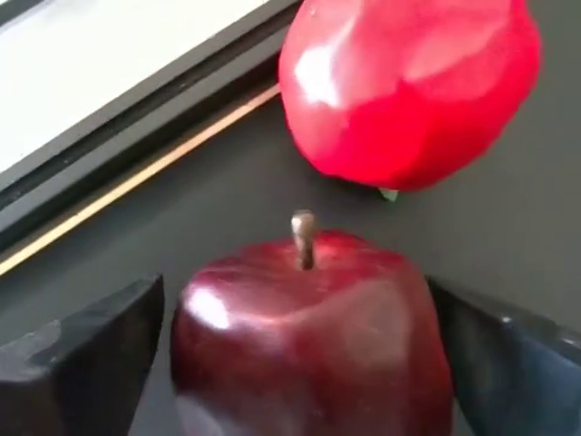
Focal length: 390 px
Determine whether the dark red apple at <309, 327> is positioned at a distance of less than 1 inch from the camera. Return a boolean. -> False
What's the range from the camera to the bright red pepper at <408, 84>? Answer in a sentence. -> I'd say 3.6 inches.
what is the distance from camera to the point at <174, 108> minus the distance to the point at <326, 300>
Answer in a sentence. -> That's about 2.2 inches.
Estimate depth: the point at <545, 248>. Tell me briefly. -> Maybe 5.4 inches.
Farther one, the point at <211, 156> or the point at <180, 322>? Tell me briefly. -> The point at <211, 156>.
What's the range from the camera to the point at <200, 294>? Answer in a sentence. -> Its depth is about 3.4 inches.
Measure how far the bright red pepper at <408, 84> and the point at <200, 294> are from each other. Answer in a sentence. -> I'd say 2.6 inches.
